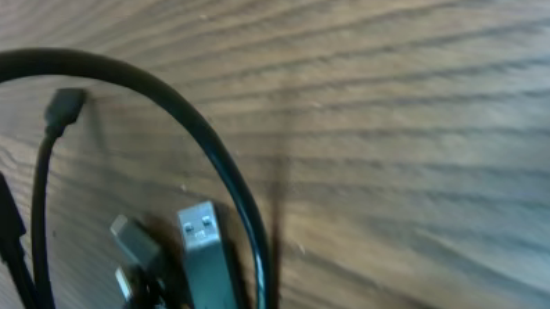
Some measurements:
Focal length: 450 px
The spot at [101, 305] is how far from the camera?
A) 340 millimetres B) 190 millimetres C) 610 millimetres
B) 190 millimetres

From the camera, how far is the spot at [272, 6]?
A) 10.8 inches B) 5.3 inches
B) 5.3 inches

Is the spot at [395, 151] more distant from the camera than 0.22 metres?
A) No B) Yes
A) No

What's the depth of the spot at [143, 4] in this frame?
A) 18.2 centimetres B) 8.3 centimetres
A) 18.2 centimetres

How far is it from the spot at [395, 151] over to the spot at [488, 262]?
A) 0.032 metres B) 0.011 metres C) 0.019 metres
A) 0.032 metres

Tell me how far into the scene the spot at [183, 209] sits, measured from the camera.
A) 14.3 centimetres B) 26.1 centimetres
A) 14.3 centimetres

